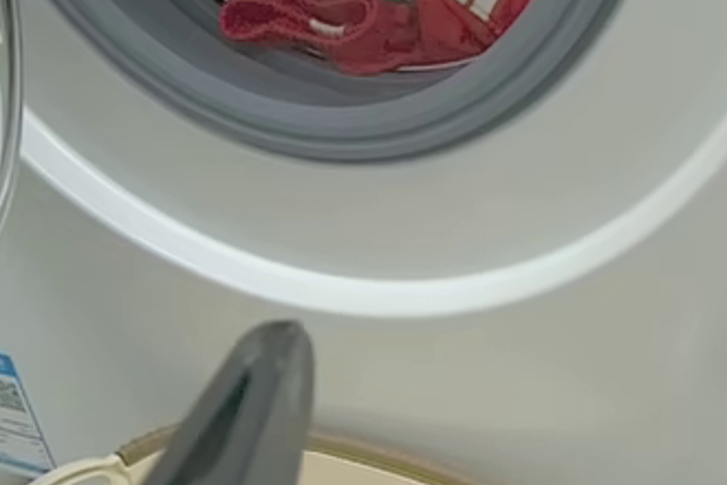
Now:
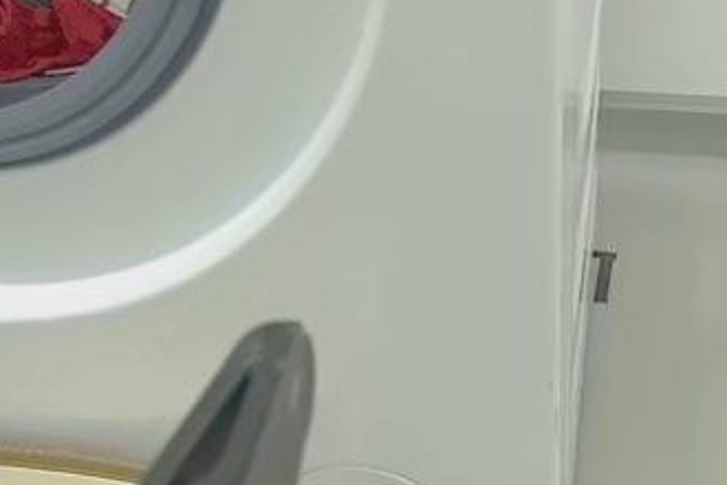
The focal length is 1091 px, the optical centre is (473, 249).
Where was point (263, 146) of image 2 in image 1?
[631, 166]
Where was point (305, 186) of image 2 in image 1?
[675, 213]
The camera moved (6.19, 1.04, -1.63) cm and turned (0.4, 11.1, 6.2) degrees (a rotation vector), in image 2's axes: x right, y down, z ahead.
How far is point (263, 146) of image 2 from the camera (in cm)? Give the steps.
In image 1: (631, 166)
Lens distortion: small
With the camera's turn undone = (631, 166) rotated by (-0.4, -11.1, -6.2) degrees = (410, 169)
Parallax in x = 410 - 263 = 147 px
Pixels from centre = 410 - 473 = -63 px
Depth = (focal length · move right - pixels from centre · move ahead) / parallax = (1091 · 6.19 - (-63) · (-1.63)) / 147 = (6753.29 - 102.69) / 147 = 6650.6 / 147 = 45.2 cm
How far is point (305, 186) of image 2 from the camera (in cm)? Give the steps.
In image 1: (675, 213)
Lens distortion: small
With the camera's turn undone = (675, 213) rotated by (-0.4, -11.1, -6.2) degrees = (457, 211)
Parallax in x = 457 - 305 = 152 px
Pixels from centre = 457 - 473 = -16 px
Depth = (focal length · move right - pixels from centre · move ahead) / parallax = (1091 · 6.19 - (-16) · (-1.63)) / 152 = (6753.29 - 26.08) / 152 = 6727.21 / 152 = 44.3 cm
